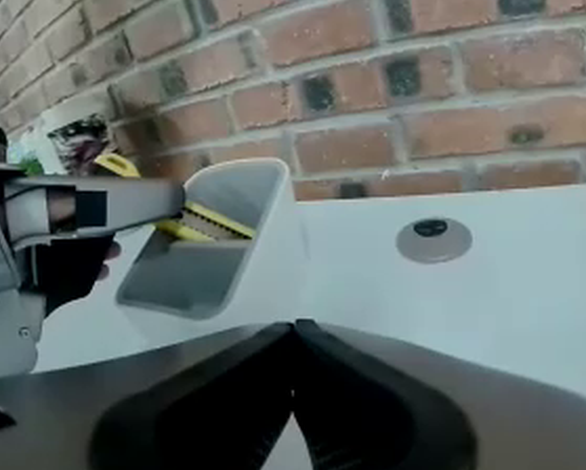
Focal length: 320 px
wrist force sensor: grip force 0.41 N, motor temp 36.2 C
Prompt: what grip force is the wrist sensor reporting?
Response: 0.41 N

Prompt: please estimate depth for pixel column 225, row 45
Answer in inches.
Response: approx. 11.0 in

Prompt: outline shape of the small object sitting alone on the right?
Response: Round, like a low dome

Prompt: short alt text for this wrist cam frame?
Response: Robot grippers near an open bin by a brick wall

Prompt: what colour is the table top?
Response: The table top is white.

